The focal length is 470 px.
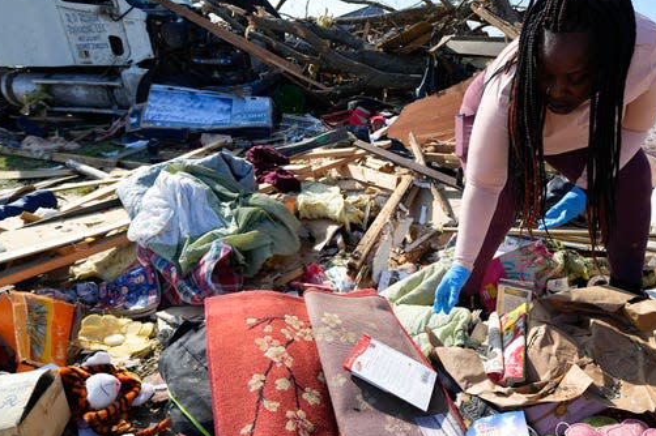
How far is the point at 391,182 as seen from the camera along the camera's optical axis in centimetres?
415

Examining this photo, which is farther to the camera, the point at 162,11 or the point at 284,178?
the point at 162,11

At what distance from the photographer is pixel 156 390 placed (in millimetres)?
2385

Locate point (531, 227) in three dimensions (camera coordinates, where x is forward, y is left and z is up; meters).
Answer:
(1.95, -0.90, -0.04)

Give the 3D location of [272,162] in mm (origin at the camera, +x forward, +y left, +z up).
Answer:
(4566, 485, 522)

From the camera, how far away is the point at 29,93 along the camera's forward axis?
8063mm

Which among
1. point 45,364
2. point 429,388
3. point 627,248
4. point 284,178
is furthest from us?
point 284,178

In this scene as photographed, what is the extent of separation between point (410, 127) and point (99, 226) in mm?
3181

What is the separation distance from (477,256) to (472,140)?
565 millimetres

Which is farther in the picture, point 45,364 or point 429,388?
point 45,364

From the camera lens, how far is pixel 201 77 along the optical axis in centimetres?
799

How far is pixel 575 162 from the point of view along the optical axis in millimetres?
1953

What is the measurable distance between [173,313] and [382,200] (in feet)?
5.87

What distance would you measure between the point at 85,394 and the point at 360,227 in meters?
2.07

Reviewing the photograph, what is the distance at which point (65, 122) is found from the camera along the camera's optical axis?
844cm

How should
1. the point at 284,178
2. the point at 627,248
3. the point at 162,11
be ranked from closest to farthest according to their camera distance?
the point at 627,248 → the point at 284,178 → the point at 162,11

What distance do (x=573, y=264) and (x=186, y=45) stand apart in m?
7.07

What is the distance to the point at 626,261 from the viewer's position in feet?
6.63

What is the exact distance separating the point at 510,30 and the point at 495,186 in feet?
14.9

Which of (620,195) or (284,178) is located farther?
(284,178)

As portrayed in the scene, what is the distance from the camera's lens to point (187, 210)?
11.1 ft

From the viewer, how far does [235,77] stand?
806 cm

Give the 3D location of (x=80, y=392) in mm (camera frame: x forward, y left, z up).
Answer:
(2257, 1063, -769)
